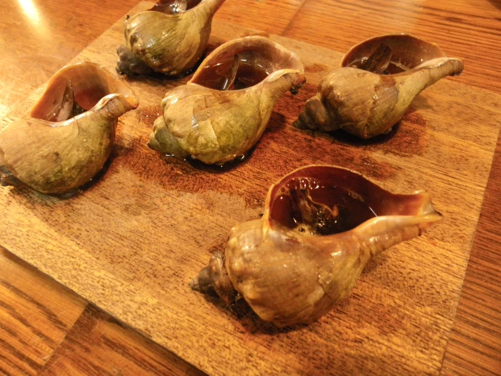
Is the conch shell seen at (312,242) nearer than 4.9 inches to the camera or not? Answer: No
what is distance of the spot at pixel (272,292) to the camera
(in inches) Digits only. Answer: 9.2
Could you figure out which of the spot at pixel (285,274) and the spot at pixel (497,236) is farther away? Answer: spot at pixel (497,236)
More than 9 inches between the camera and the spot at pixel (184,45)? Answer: Yes
